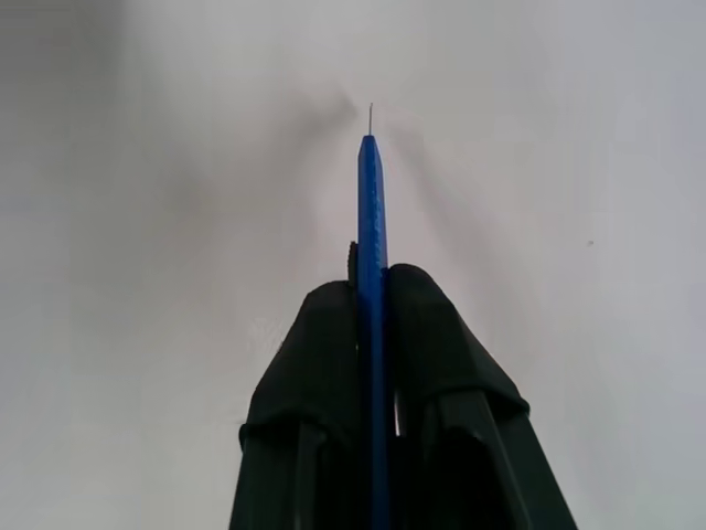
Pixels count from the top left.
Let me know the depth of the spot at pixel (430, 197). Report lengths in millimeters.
approx. 163 mm

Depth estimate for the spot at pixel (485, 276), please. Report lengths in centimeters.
approx. 16 cm

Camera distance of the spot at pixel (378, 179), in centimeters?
approx. 10 cm

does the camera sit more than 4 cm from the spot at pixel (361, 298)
yes

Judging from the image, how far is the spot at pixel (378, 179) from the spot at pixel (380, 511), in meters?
approx. 0.07 m

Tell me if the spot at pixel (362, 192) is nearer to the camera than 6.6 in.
yes

